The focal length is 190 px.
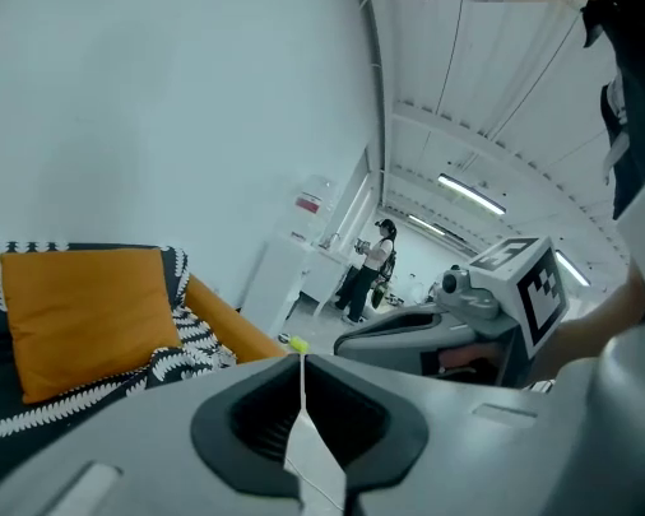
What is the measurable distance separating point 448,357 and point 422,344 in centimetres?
2.0

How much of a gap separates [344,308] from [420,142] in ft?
10.536

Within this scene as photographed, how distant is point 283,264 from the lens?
1.369 metres

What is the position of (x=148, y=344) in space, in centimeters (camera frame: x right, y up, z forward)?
(-52.4, -26.6, 41.9)

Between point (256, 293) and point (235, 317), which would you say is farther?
point (256, 293)

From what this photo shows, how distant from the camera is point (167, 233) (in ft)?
2.208

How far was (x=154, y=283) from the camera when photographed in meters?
0.497

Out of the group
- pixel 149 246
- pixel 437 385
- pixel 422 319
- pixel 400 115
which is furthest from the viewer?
pixel 400 115

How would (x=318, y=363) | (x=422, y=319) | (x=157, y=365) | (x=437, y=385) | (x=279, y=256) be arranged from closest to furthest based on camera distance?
(x=437, y=385) < (x=318, y=363) < (x=422, y=319) < (x=157, y=365) < (x=279, y=256)

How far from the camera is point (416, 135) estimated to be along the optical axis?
2.857 m

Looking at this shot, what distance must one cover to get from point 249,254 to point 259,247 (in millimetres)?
104

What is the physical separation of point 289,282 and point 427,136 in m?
3.249

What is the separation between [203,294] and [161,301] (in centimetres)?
23.3

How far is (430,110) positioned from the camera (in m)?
2.182

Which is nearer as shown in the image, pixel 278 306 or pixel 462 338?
pixel 462 338

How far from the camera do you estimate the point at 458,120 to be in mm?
2053

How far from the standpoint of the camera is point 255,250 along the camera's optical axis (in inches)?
52.41

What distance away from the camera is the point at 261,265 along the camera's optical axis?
1406mm

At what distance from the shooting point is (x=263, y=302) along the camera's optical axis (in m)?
1.397

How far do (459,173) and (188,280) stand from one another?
13.971 ft

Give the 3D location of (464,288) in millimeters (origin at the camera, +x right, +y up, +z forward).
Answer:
(122, -25, 146)

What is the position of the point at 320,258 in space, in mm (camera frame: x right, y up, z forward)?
(-24, 1, 2532)
